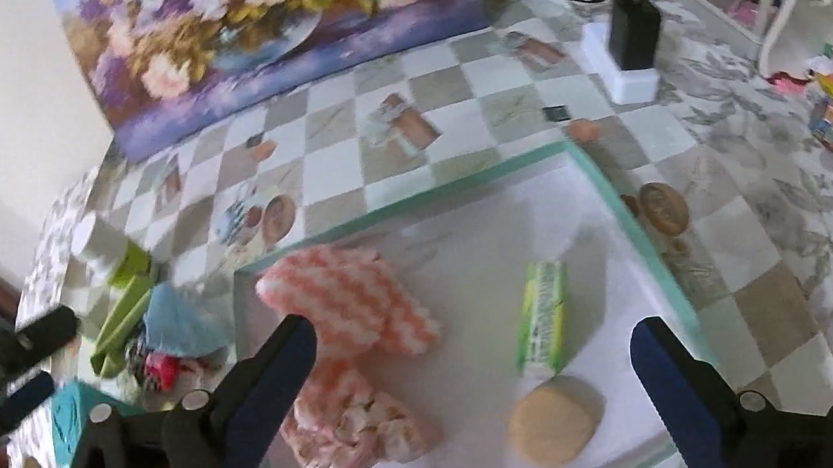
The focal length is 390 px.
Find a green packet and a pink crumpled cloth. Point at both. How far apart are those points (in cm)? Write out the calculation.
Green packet: pixel (543, 316), depth ≈ 20.2 cm
Pink crumpled cloth: pixel (356, 437), depth ≈ 19.2 cm
Offset in the image plane ≈ 13.0 cm
Depth offset = 20.2 − 19.2 = 1.0 cm
Straight-line distance = √(offset in the image plane² + depth offset²) = √(13.0² + 1.0²) = 13.0 cm
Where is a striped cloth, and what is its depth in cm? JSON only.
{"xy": [349, 304], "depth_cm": 21.5}
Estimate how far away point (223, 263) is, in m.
0.32
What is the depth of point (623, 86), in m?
0.34
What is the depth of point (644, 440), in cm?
19.0
